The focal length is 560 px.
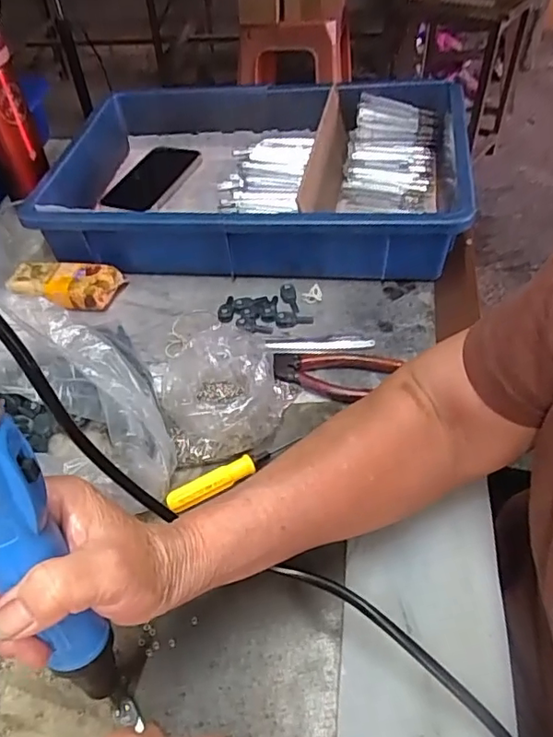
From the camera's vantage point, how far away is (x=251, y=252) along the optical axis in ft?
1.78

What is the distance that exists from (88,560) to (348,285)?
0.41 meters

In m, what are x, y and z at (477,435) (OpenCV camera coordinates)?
(0.113, 0.039, 0.321)

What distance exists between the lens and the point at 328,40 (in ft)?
4.80

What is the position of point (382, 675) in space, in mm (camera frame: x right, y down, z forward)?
(60, 175, 304)

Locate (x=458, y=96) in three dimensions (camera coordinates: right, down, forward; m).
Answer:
(0.183, -0.275, 0.618)

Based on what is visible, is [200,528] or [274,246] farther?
[274,246]

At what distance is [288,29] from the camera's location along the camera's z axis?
1446 millimetres

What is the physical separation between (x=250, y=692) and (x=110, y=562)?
15.4cm

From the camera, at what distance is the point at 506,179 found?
170.1 cm

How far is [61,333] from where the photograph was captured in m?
0.43

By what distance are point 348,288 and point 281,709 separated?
0.38m

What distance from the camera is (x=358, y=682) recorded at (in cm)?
30.4

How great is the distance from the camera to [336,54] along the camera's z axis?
4.964ft

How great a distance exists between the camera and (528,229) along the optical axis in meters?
1.57

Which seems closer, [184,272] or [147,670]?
[147,670]

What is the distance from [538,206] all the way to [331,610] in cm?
155.5

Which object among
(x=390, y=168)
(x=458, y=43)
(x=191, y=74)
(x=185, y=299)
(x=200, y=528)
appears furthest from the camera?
(x=191, y=74)

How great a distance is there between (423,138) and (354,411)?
43.4 cm

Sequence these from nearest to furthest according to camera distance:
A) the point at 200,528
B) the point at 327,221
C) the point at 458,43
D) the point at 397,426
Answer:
the point at 200,528 → the point at 397,426 → the point at 327,221 → the point at 458,43

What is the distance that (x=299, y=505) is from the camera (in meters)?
0.29

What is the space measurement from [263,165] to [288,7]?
958mm

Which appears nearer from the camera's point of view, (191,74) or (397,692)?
(397,692)
